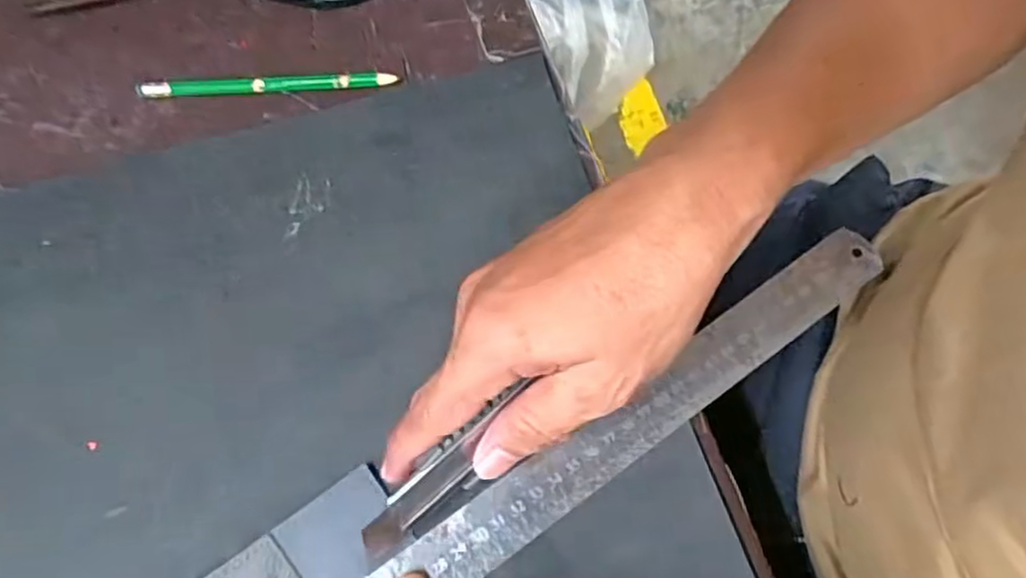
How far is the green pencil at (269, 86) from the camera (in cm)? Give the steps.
Opposite edges: (135, 90), (401, 80)
True size across the line of sight ~ 14.3 cm
Size in pixels = sqrt((401 - 135)**2 + (90 - 80)**2) = 266 px
Focal length ~ 720 px
Depth = focal length * true size / size in pixels = 720 * 14.3 / 266 = 38.7 cm
